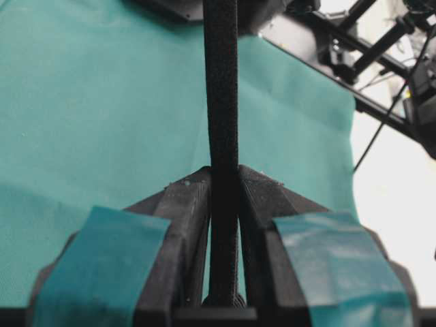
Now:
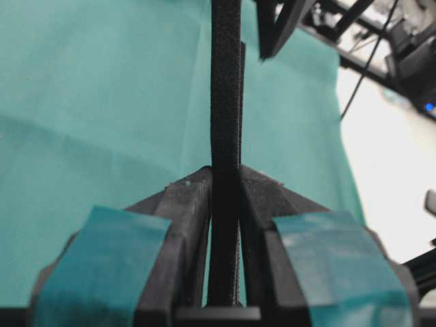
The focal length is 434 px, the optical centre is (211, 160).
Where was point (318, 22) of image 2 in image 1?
[335, 61]
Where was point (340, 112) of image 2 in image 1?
[353, 164]
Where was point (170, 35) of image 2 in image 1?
[177, 81]
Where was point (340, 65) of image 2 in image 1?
[355, 108]
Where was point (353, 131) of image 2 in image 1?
[365, 184]
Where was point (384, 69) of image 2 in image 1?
[402, 114]
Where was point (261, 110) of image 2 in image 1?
[268, 165]
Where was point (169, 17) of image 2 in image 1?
[177, 61]
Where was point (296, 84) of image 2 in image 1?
[308, 133]
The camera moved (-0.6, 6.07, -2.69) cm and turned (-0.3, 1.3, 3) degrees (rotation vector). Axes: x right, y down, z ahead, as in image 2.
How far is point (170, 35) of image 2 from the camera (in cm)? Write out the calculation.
Same point in image 1: (177, 81)
Lens distortion: small
With the camera's turn undone = (177, 81) rotated by (0.3, -1.3, -3) degrees = (163, 81)
Parallax in y = 81 − 35 = 46 px
Pixels from centre = 81 − 160 = -79 px
Depth = (focal length × move down − pixels from centre × move ahead) / parallax = (434 × 6.07 − (-79) × (-2.69)) / 46 = (2634.38 − 212.51) / 46 = 2421.87 / 46 = 52.6 cm
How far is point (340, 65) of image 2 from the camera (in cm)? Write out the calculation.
Same point in image 1: (355, 108)
Lens distortion: small
With the camera's turn undone = (355, 108) rotated by (0.3, -1.3, -3) degrees = (341, 99)
Parallax in y = 99 − 65 = 34 px
Pixels from centre = 99 − 160 = -61 px
Depth = (focal length × move down − pixels from centre × move ahead) / parallax = (434 × 6.07 − (-61) × (-2.69)) / 34 = (2634.38 − 164.09) / 34 = 2470.29 / 34 = 72.7 cm
